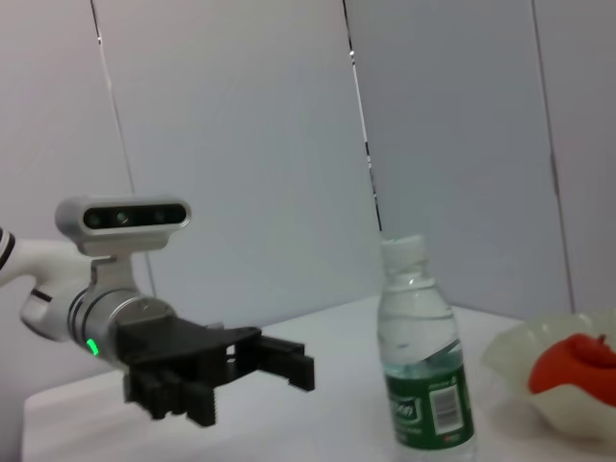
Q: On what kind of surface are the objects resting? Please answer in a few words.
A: A white tabletop
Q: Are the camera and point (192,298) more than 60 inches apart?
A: no
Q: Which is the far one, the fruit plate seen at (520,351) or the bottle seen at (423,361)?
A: the fruit plate
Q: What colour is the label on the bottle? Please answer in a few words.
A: Mostly green, with white
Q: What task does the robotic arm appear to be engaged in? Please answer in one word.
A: Grasping
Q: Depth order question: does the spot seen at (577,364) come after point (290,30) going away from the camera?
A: no
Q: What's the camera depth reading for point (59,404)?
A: 29.1 inches
